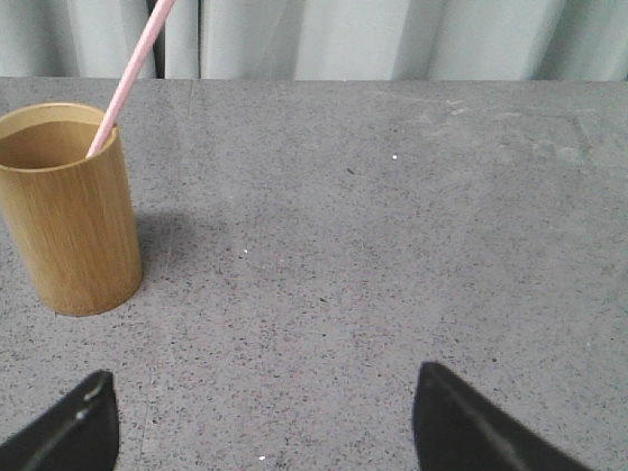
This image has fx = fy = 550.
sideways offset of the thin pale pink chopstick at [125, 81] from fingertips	left: 3.5 inches
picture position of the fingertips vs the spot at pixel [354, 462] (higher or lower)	higher
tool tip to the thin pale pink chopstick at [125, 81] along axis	9.7 inches
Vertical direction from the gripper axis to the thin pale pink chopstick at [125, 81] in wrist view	up
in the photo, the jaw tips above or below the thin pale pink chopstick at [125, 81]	below
